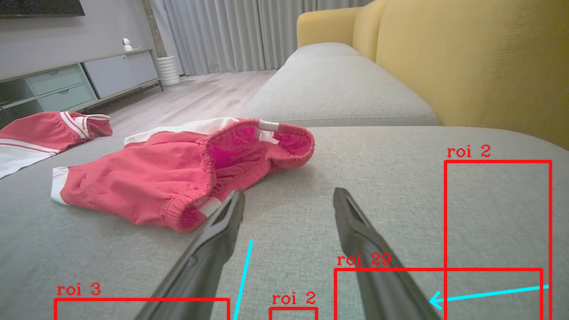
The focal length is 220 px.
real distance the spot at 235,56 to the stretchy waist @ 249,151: 3.83 meters
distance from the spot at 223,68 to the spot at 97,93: 2.09 meters
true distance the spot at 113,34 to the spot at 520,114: 3.48 meters
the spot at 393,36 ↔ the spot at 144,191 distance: 1.22 meters
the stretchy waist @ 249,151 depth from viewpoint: 0.24 meters
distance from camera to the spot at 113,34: 2.39 meters
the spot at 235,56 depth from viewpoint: 3.47 meters
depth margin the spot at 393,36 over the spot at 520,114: 0.58 meters
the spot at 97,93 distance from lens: 1.93 meters
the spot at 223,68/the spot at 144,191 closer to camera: the spot at 144,191
